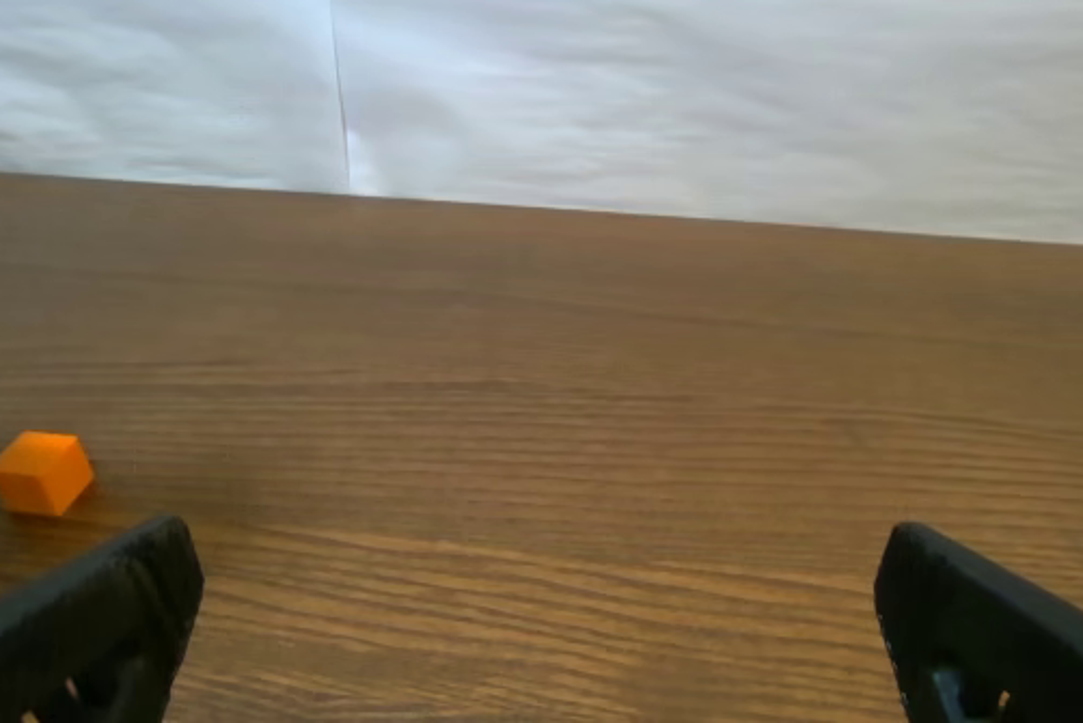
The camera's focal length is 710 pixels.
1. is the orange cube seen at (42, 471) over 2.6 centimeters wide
yep
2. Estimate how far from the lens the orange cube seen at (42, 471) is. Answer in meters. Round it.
Close to 0.31 meters.
